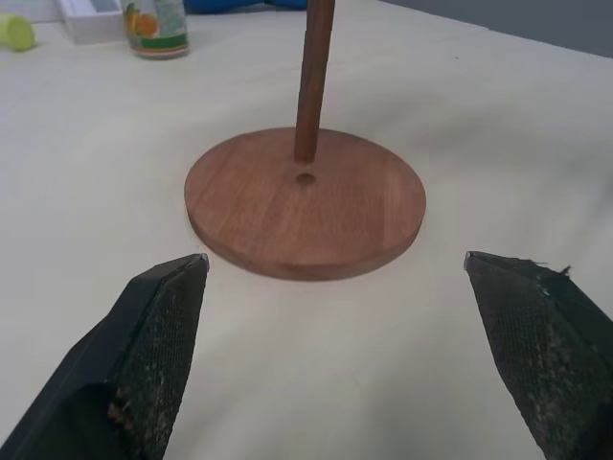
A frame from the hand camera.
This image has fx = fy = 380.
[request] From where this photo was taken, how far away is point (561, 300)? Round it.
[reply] approximately 7 cm
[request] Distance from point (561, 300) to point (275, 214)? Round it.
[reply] approximately 15 cm
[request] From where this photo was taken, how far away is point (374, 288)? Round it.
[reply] approximately 18 cm
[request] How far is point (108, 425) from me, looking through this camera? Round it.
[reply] approximately 6 cm
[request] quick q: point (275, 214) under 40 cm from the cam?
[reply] yes
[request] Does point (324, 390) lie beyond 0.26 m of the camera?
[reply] no
